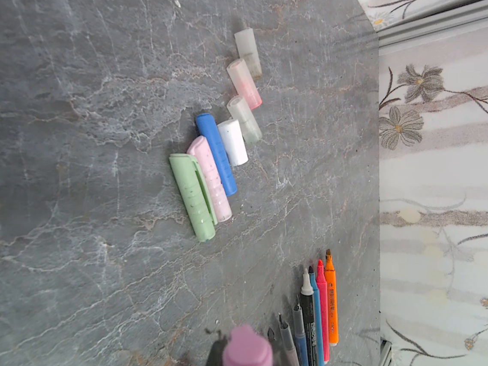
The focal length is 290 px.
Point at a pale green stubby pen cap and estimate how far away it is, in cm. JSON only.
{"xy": [187, 170], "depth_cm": 17.8}
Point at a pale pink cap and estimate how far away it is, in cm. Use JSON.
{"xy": [238, 70], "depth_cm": 22.2}
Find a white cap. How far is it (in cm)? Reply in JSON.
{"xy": [230, 127], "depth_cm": 21.0}
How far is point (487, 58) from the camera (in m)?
0.611
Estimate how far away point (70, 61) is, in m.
0.134
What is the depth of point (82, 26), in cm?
13.8
